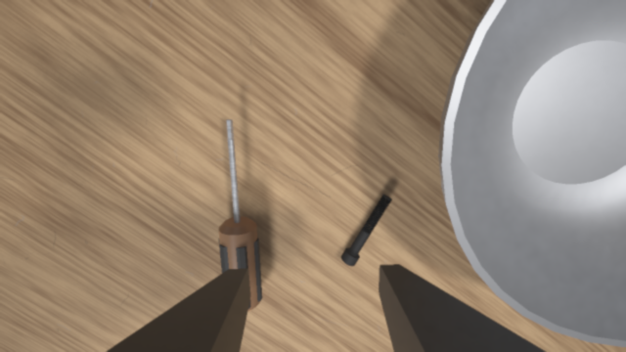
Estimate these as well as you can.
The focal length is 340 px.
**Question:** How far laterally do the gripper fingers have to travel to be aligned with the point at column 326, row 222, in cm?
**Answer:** right: 0.8 cm

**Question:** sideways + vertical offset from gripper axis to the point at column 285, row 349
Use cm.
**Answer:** left: 1.7 cm and down: 10.3 cm

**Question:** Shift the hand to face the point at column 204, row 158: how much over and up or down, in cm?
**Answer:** left: 5.8 cm and up: 2.2 cm

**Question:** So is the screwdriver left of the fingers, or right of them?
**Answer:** left

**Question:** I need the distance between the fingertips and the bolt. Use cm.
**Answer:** 7.5 cm

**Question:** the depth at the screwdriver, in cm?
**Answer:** 17.1 cm

